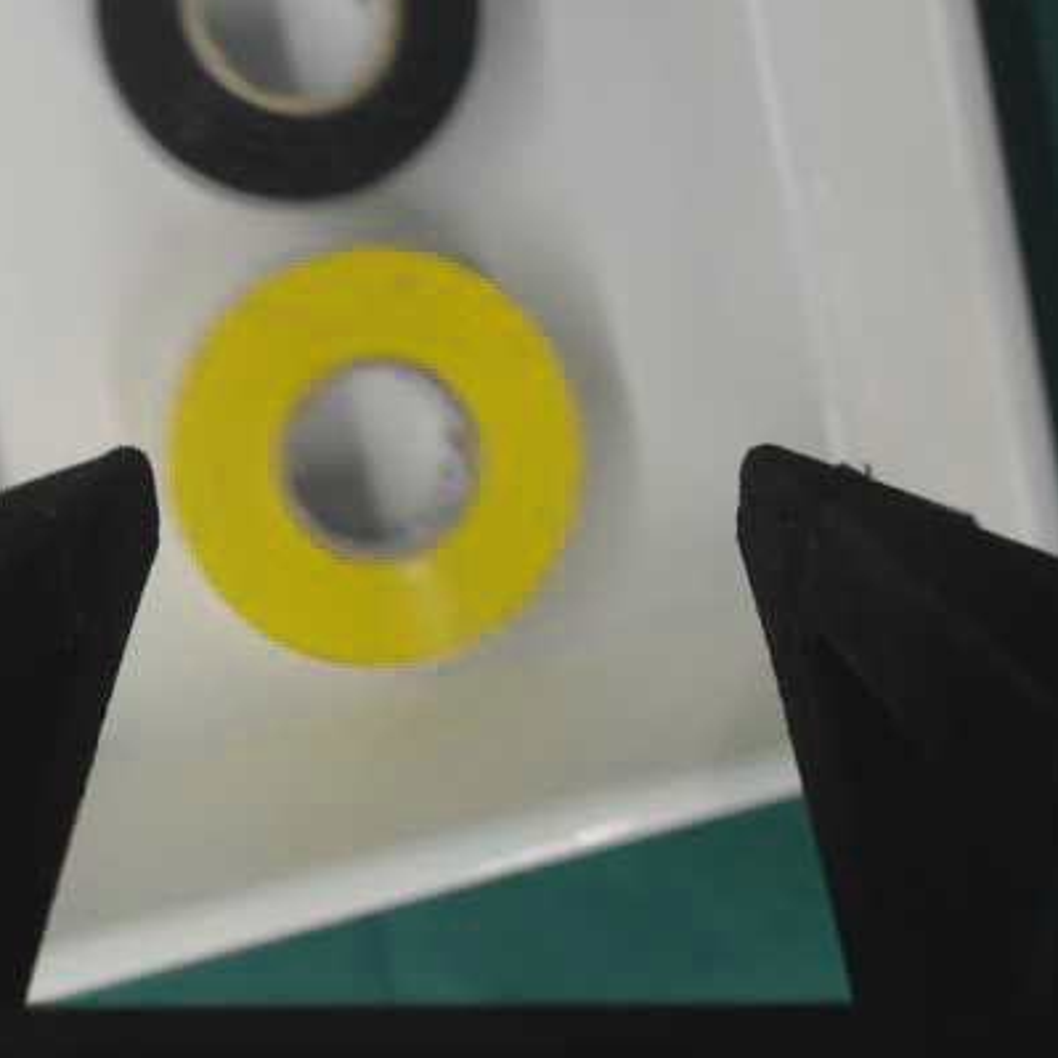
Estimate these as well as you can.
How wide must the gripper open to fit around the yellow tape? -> 7.2 centimetres.
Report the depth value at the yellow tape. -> 31.8 centimetres.
